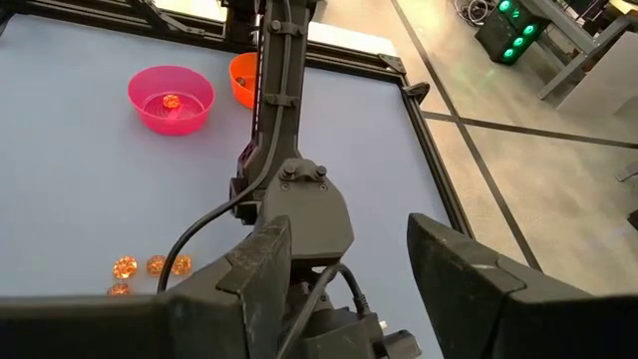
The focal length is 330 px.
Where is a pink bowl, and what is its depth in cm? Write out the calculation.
Position in the image: (160, 81)
Edges: (131, 100), (213, 100)
Size in the image = 213 − 131 = 82 px
Real size ≈ 11.4 cm
Distance from the camera = focal length × real size / size in the image = 330 × 11.4 / 82 = 45.9 cm
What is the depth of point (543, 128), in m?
2.622
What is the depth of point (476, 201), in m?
1.865
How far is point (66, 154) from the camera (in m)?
0.412
